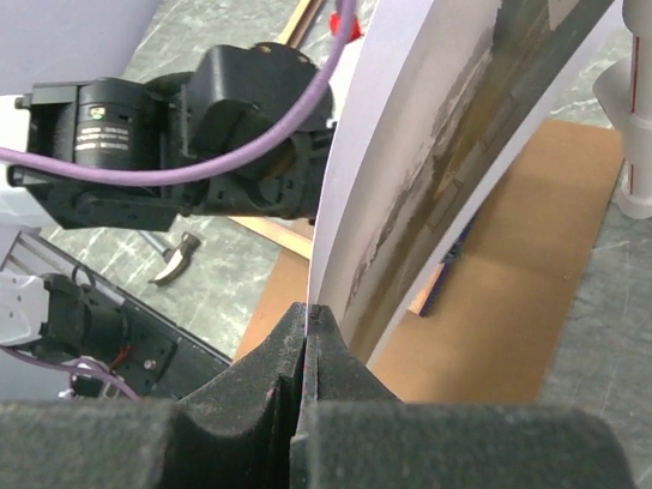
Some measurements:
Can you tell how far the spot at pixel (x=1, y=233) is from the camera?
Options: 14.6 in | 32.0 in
32.0 in
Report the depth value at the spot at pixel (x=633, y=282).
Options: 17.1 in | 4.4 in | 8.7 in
17.1 in
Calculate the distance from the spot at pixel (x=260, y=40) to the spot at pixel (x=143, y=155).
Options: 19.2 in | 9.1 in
19.2 in
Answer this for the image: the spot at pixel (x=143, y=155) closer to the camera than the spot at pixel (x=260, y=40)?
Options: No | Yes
Yes
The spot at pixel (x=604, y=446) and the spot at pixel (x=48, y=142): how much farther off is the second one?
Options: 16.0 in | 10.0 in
10.0 in
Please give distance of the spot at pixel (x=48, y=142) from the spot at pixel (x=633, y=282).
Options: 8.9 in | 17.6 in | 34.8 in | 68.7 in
17.6 in
